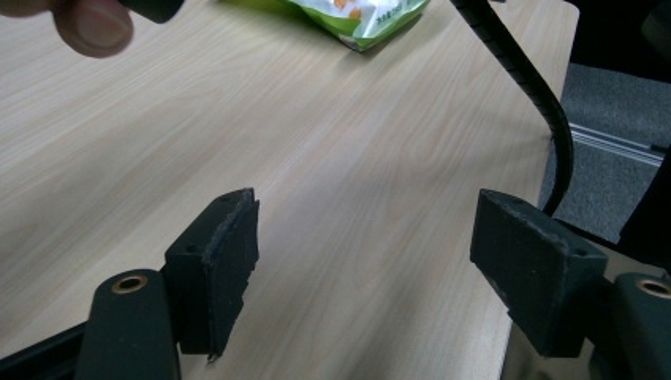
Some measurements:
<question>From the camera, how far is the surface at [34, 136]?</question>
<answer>23.1 cm</answer>
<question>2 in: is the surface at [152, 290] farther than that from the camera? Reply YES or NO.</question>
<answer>YES</answer>
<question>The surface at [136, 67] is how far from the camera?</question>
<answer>28.4 cm</answer>
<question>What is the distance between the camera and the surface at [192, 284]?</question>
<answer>7.0 cm</answer>
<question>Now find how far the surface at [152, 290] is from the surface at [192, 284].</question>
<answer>0.7 cm</answer>
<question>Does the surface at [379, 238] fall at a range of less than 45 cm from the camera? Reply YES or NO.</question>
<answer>YES</answer>
